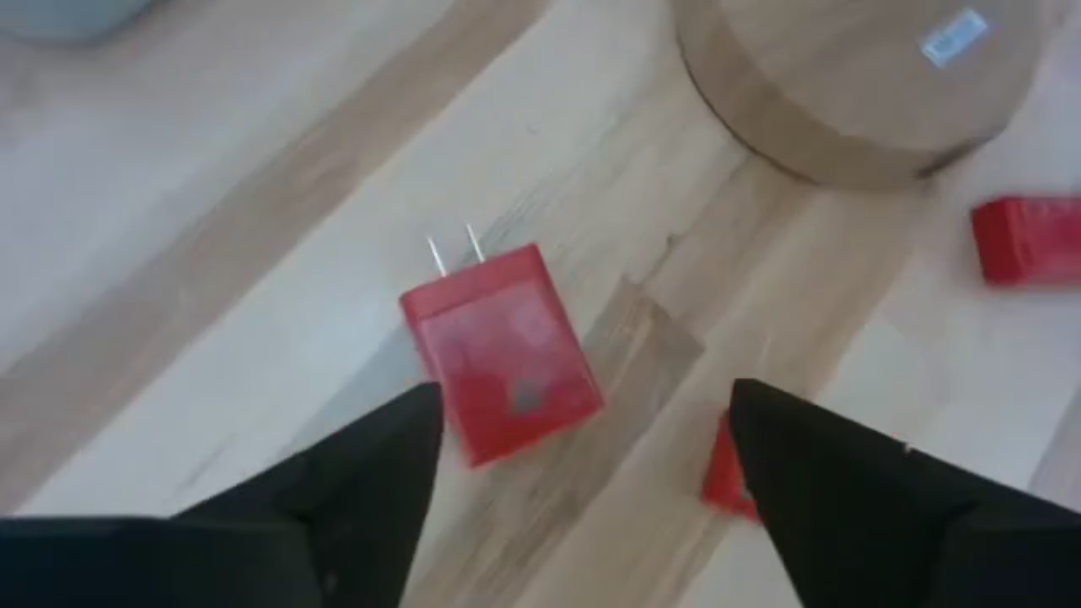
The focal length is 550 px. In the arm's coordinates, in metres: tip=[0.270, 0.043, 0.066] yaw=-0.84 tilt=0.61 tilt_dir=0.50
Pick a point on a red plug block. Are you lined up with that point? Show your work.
Red plug block: at (1026, 227)
Spot straight below the gripper: (549, 419)
Gap right in the image ~ 0.195 m
Gap up in the image ~ 0.075 m
Image right, in the arm's axes = (cos(yaw), sin(yaw)) = (cos(-0.84), sin(-0.84)) = (0.667, -0.745)
Image up, in the arm's axes = (-sin(yaw), cos(yaw)) = (0.745, 0.667)
Move = gap right * image right + gap up * image up = 0.195 * (0.667, -0.745) + 0.075 * (0.745, 0.667) = (0.186, -0.095) m
New position = tip + move = (0.270, 0.043) + (0.186, -0.095) = (0.456, -0.052) m
Distance to move = sqrt(0.186**2 + (-0.095)**2) = 0.209 m
Lined up (within 0.02 m)? 0.209 >= 0.02, so no
